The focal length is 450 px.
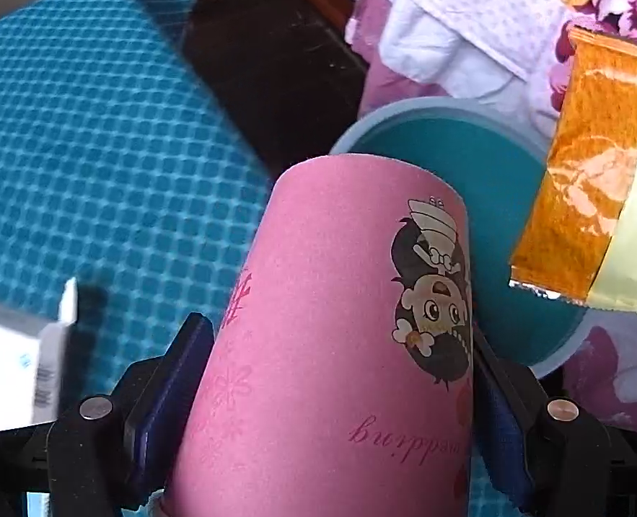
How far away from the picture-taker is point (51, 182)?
0.720 ft

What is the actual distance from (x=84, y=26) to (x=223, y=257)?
0.720 feet

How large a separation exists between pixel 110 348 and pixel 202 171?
0.105 m

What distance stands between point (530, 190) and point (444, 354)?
1.129 feet

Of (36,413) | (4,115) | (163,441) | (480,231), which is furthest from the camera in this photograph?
(480,231)

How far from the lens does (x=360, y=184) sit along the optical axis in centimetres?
9.0

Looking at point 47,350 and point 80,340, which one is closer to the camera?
point 47,350

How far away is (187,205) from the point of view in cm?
22.4

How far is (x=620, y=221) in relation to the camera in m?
0.150

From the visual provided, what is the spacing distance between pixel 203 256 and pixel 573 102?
18.6 cm

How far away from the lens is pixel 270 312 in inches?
3.08

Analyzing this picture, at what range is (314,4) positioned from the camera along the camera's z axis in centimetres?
75.9

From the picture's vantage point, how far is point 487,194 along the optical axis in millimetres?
409

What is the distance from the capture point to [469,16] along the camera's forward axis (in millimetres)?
377

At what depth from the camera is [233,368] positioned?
75 millimetres

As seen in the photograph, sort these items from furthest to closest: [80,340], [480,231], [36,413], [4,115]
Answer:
[480,231], [4,115], [80,340], [36,413]

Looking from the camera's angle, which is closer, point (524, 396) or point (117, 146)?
point (524, 396)

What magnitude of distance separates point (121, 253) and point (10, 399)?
0.310 ft

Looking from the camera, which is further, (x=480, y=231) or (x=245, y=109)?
(x=245, y=109)

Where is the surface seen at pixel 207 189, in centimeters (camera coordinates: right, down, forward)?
(-5.9, -3.6, 22.8)

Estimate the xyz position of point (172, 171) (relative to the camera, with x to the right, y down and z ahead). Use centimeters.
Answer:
(-8.0, -4.7, 23.0)

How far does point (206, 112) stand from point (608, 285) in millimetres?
230

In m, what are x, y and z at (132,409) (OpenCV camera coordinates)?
(-0.034, 0.029, 0.074)
